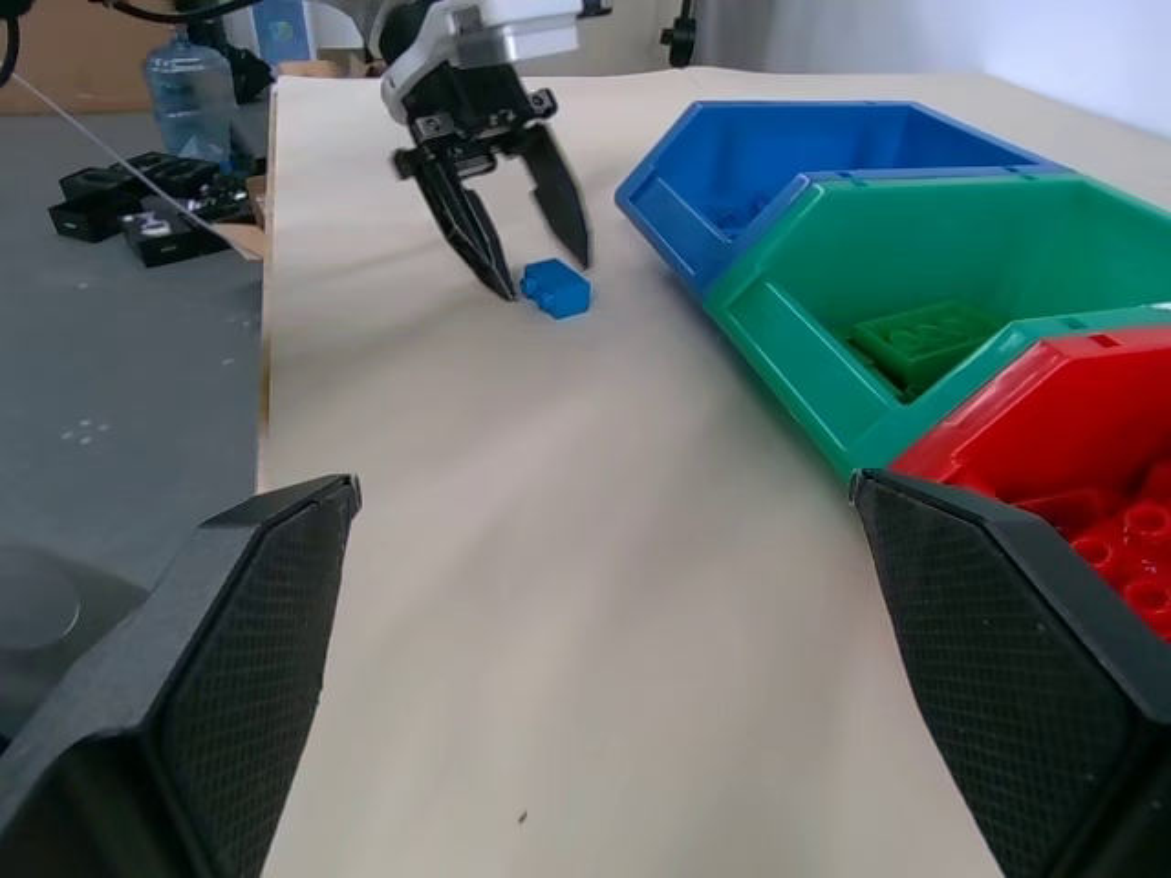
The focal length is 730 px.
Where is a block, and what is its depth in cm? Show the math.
Position in the image: (557, 289)
Edges: (525, 265), (587, 312)
Size in pixels = sqrt((587 - 525)**2 + (312 - 265)**2) = 78 px
Actual size ~ 3.7 cm
Distance from the camera = focal length * actual size / size in pixels = 730 * 3.7 / 78 = 34.6 cm
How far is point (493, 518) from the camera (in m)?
0.241
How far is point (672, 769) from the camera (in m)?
0.177
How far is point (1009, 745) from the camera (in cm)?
6.9
